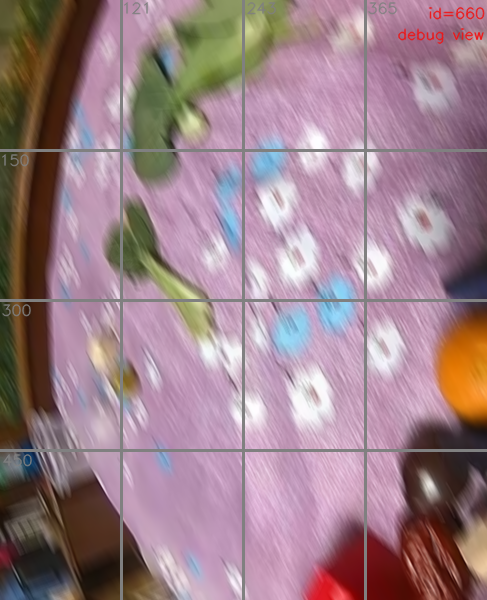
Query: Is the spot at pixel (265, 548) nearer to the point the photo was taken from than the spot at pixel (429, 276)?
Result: nope
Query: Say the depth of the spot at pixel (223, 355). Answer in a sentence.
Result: The camera is 22.7 centimetres from the spot at pixel (223, 355).
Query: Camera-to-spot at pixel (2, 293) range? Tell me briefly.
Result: Roughly 109.6 centimetres from the viewpoint.
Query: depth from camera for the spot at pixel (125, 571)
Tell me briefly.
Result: 174.1 centimetres.
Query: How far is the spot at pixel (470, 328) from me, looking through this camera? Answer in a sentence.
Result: I'd estimate 10.1 centimetres.
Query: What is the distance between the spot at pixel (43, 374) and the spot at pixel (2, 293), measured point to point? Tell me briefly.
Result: 29.1 centimetres
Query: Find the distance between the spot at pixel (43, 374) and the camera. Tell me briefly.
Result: Close to 121.4 centimetres.
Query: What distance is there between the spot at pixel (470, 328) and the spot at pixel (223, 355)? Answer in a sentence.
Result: The distance is about 14.8 centimetres.
